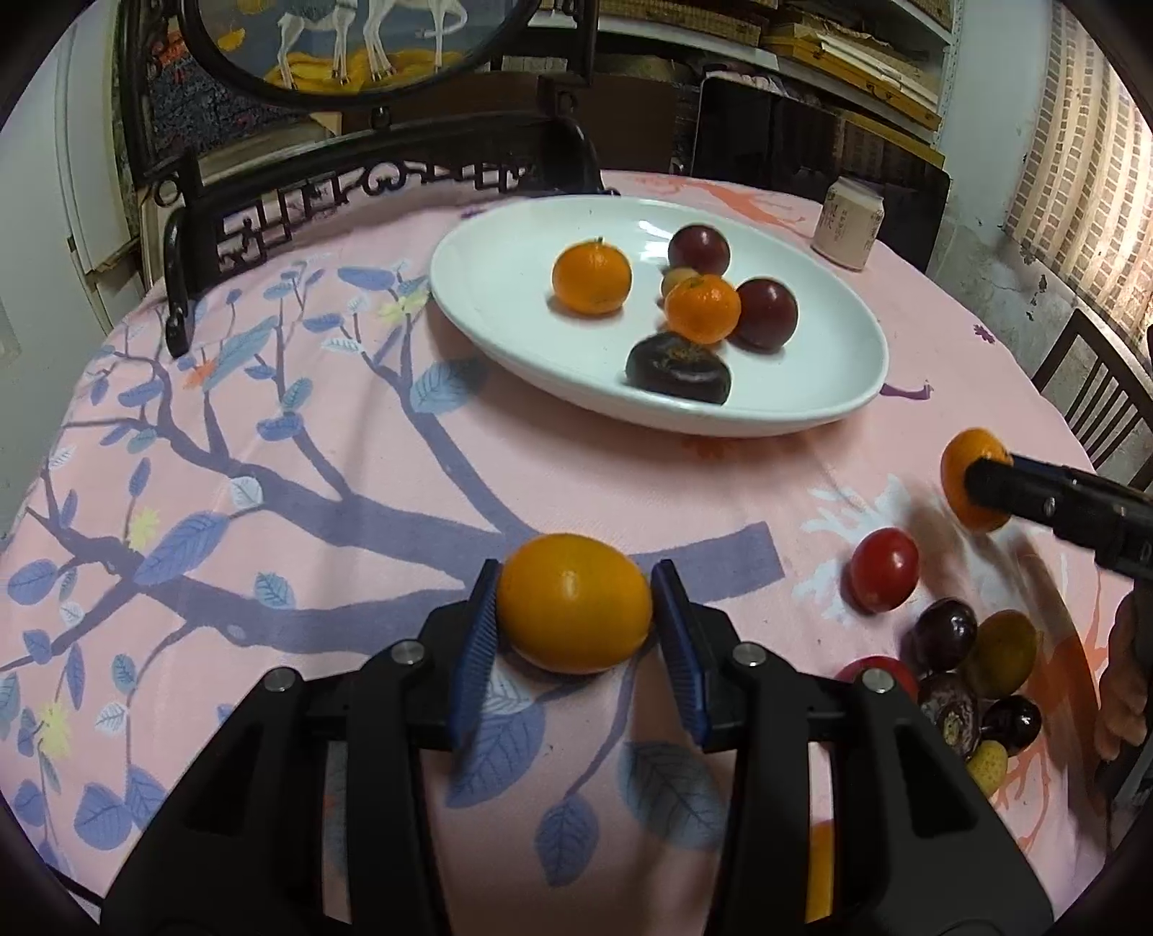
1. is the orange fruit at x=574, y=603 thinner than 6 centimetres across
yep
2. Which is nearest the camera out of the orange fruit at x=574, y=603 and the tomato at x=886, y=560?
the orange fruit
